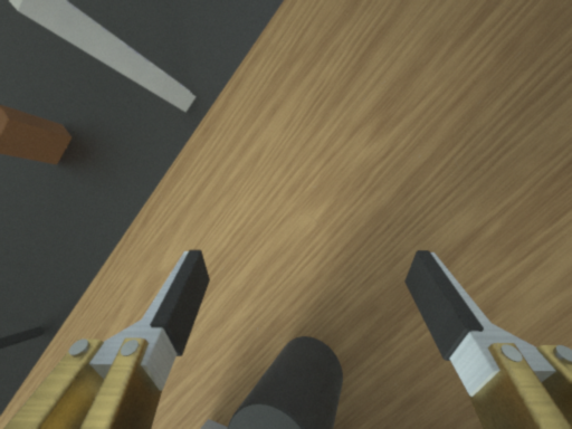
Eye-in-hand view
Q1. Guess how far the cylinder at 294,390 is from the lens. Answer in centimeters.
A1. It's roughly 10.6 cm from the lens.

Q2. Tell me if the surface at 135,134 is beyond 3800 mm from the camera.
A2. Nope.

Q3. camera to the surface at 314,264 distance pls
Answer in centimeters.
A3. Its depth is about 15.8 cm.

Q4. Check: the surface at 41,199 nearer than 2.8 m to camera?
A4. Yep.

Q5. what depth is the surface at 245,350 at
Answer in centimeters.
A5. About 17.3 cm from the camera.

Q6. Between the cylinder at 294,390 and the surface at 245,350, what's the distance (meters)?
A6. 0.077 m

